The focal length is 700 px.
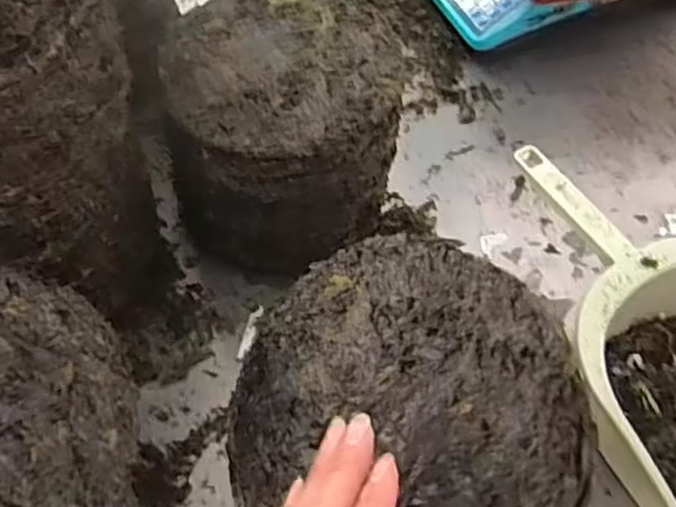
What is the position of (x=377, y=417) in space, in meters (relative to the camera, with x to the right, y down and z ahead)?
(0.020, 0.086, 0.400)

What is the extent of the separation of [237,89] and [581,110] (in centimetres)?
46.0

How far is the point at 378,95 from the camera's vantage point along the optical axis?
0.538 meters

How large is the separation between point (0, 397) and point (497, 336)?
263 millimetres

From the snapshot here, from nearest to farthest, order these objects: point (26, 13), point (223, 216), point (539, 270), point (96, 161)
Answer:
point (26, 13) → point (96, 161) → point (223, 216) → point (539, 270)

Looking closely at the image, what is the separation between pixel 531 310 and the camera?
37.4 cm

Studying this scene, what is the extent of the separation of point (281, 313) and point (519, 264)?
1.082 ft

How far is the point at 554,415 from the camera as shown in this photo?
1.202 feet

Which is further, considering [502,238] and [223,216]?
[502,238]

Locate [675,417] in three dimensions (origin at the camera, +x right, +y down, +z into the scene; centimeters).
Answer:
(26.5, 12.4, 60.0)

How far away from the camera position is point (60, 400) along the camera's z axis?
0.379 m

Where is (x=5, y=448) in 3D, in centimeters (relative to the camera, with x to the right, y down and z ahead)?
(-16.9, 9.6, 36.2)

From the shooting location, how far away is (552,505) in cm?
35.2

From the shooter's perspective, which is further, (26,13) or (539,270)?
(539,270)

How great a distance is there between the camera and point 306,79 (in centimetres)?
55.2

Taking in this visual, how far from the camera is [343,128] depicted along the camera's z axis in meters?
0.521

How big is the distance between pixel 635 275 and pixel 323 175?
26.2 cm

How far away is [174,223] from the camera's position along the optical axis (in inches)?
27.84

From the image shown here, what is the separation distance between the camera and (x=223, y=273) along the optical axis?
26.67 inches

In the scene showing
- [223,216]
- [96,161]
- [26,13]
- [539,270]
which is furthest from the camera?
[539,270]

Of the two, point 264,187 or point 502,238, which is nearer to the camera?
point 264,187

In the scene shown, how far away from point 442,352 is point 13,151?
0.285m

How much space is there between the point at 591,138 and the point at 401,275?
0.482 m
